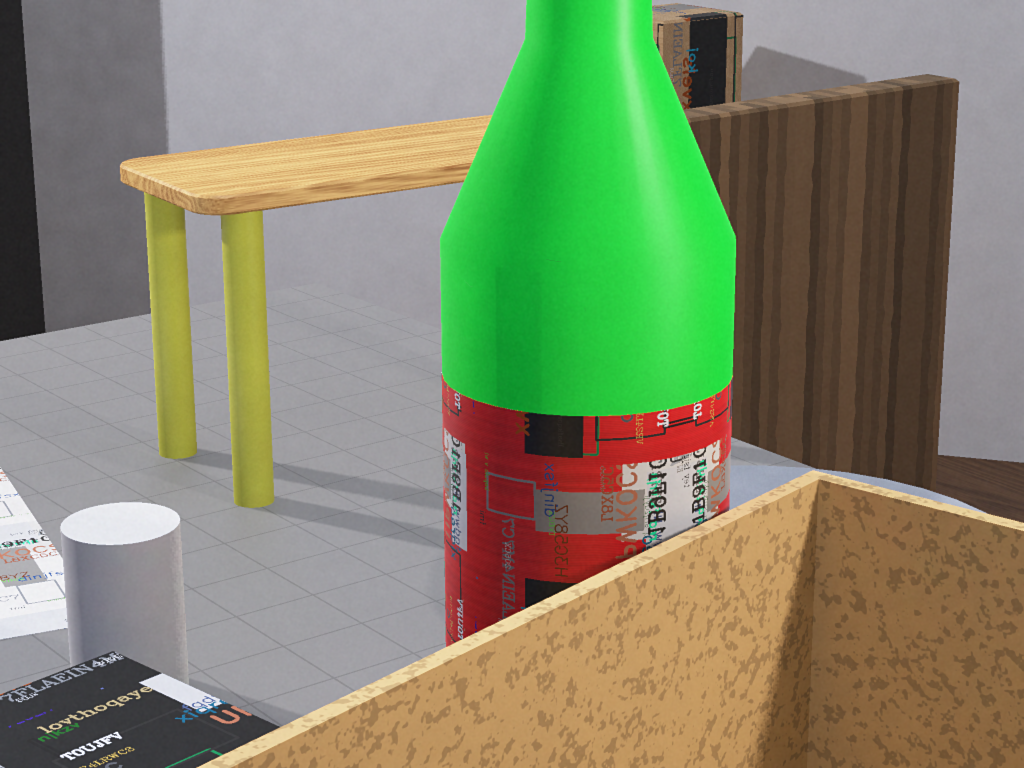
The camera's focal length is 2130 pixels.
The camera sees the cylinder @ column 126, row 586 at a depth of 68.7 cm.
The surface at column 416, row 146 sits 93.8 cm from the camera.
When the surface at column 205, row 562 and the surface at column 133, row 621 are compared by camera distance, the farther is the surface at column 205, row 562.
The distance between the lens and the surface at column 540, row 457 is 52.7 cm.
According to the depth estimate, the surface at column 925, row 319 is 276.4 cm from the camera.
